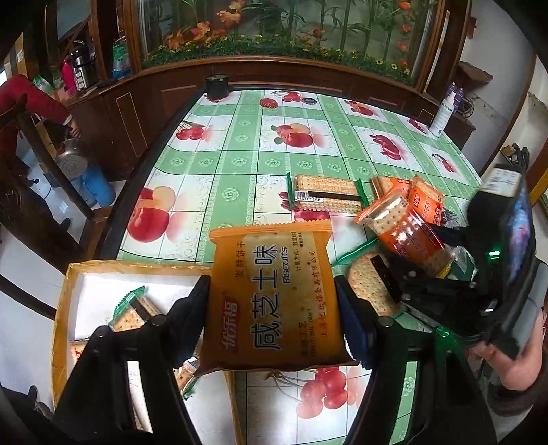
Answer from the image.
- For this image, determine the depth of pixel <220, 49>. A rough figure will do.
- 81 cm, roughly.
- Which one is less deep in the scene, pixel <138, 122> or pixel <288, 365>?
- The nearer one is pixel <288, 365>.
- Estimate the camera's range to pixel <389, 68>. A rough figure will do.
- The depth is 88 cm.
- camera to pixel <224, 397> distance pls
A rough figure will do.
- 13 cm, roughly.
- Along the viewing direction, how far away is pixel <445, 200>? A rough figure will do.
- The camera is 30 cm from pixel <445, 200>.
